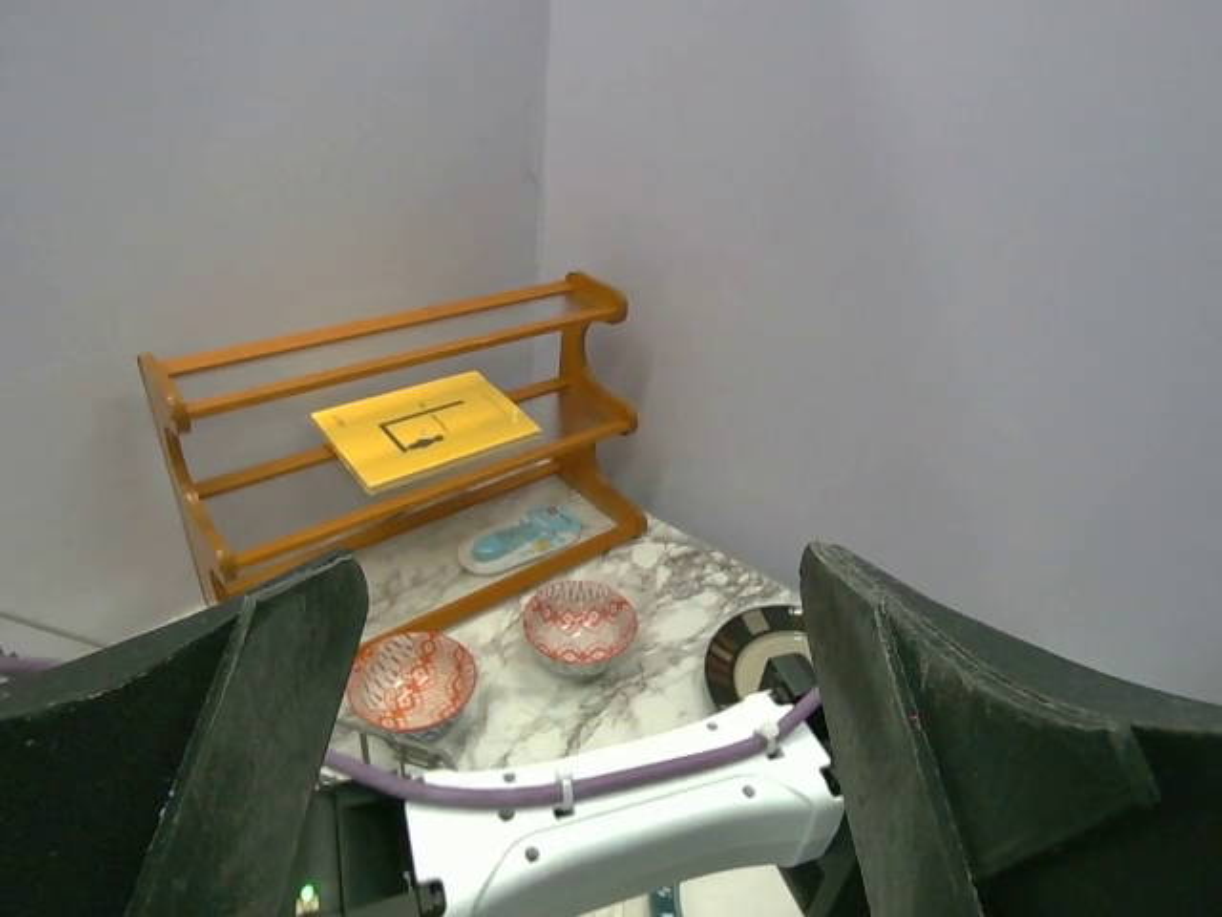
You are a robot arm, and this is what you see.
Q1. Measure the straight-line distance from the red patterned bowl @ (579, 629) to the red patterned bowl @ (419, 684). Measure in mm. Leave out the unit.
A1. 182

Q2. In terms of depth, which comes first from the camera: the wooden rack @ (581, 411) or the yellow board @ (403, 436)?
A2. yellow board

